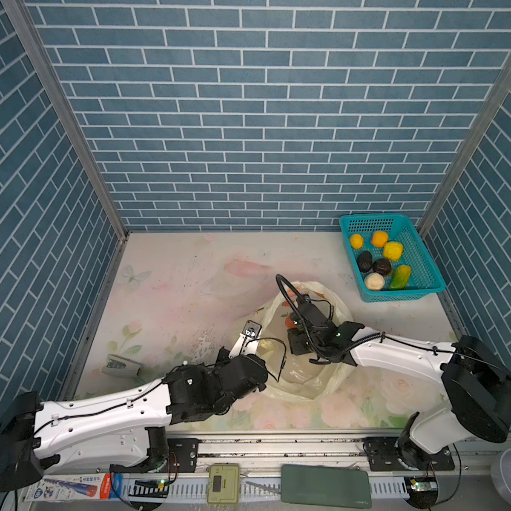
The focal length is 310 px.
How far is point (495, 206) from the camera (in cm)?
89.4
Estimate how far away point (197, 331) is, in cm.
97.0
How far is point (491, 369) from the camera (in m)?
0.466
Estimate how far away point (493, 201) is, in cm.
89.6
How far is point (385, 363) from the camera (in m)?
0.570
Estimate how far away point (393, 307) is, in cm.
102.7
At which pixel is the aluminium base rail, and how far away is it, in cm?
(259, 456), 76.8 cm
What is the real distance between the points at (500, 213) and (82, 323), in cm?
128.6
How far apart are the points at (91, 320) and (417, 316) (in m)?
1.078
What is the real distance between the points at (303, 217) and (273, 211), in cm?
12.4
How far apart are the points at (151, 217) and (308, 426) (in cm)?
91.4
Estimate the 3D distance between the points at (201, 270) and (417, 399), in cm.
77.5
